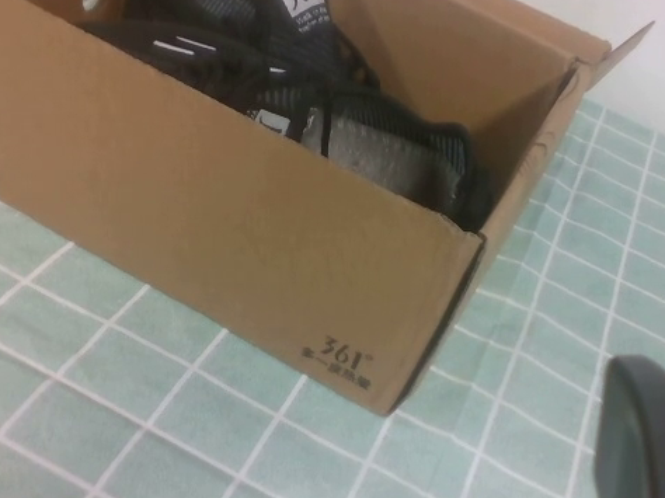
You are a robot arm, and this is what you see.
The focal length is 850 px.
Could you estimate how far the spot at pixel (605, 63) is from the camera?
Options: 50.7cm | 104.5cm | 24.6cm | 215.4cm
50.7cm
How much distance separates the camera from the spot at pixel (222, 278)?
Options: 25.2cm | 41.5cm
41.5cm
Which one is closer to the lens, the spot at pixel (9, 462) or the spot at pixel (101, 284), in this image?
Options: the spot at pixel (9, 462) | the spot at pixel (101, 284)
the spot at pixel (9, 462)
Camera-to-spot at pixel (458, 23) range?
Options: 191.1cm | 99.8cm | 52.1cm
52.1cm
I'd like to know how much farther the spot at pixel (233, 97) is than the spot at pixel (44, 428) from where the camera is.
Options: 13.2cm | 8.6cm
8.6cm
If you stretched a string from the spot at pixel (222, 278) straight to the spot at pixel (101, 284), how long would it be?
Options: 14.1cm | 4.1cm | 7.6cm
7.6cm
